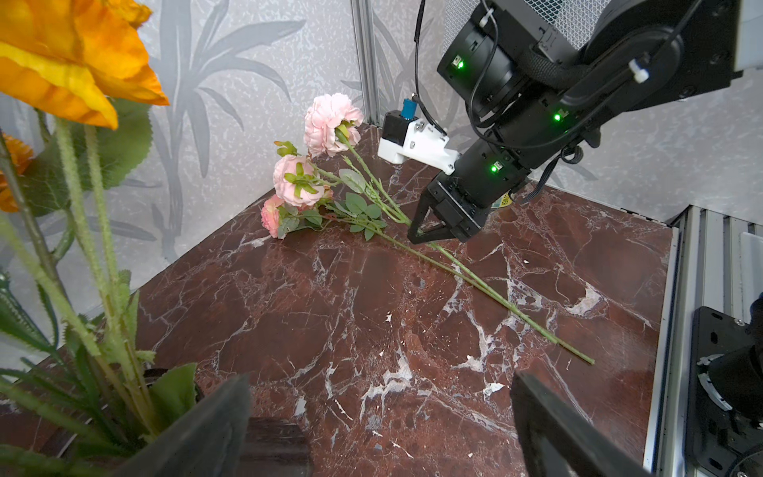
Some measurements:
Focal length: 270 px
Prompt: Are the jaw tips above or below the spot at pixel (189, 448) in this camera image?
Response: above

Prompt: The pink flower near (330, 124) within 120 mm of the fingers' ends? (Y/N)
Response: N

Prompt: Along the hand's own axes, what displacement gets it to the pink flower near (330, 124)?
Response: 63 mm to the left; 55 mm up; 295 mm forward

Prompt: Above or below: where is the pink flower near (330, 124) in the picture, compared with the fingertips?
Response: above

